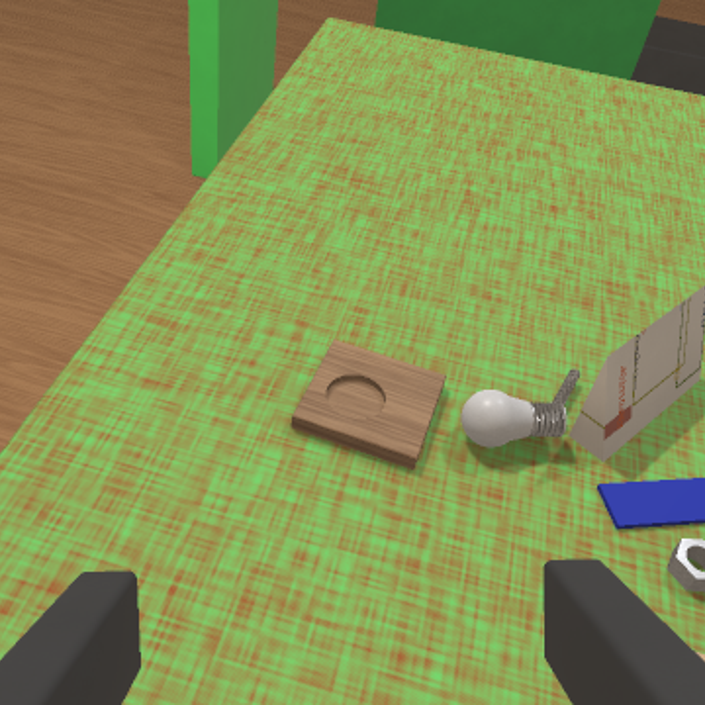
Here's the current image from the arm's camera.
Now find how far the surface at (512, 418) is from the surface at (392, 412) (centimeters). 6
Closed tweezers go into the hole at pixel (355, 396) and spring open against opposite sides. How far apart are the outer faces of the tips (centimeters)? 3
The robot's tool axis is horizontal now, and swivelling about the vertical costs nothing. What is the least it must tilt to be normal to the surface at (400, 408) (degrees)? 90
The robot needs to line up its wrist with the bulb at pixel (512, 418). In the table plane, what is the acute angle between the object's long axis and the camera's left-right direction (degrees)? 5
